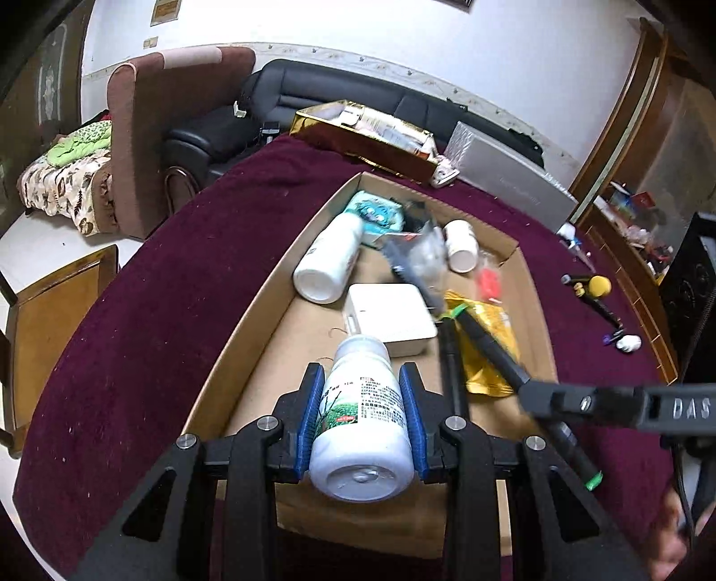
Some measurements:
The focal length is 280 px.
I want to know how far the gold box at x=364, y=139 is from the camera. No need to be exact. 342 mm.
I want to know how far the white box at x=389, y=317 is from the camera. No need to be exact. 164 mm.
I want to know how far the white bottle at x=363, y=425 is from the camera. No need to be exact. 77 mm.
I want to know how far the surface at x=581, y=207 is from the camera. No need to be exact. 1246 mm.
